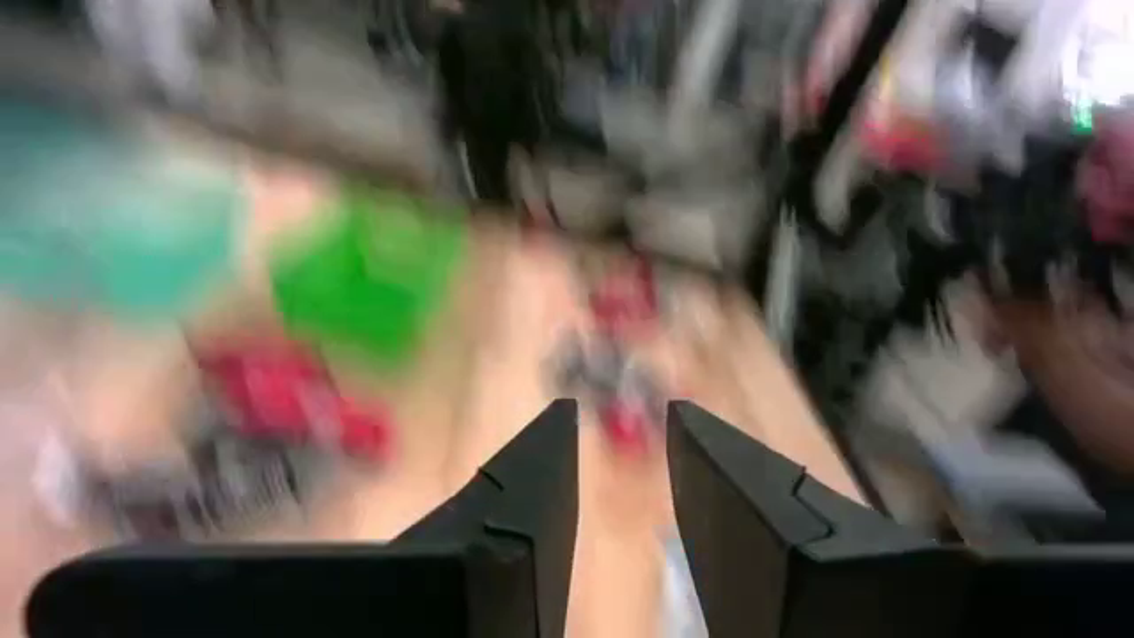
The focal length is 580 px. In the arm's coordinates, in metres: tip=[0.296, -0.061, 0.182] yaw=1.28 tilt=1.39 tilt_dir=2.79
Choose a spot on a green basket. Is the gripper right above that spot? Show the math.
Green basket: pixel (360, 282)
Where the gripper would land: below the image
Gap right in the image ~ -0.127 m
Gap up in the image ~ 0.328 m
Image right, in the arm's axes = (cos(yaw), sin(yaw)) = (cos(1.28), sin(1.28)) = (0.287, 0.958)
Image up, in the arm's axes = (-sin(yaw), cos(yaw)) = (-0.958, 0.287)
Move = gap right * image right + gap up * image up = -0.127 * (0.287, 0.958) + 0.328 * (-0.958, 0.287) = (-0.351, -0.028) m
Target = tip + move = (0.296, -0.061) + (-0.351, -0.028) = (-0.055, -0.089) m
Distance to move = sqrt((-0.351)**2 + (-0.028)**2) = 0.352 m
Lined up (within 0.02 m)? 0.352 >= 0.02, so no
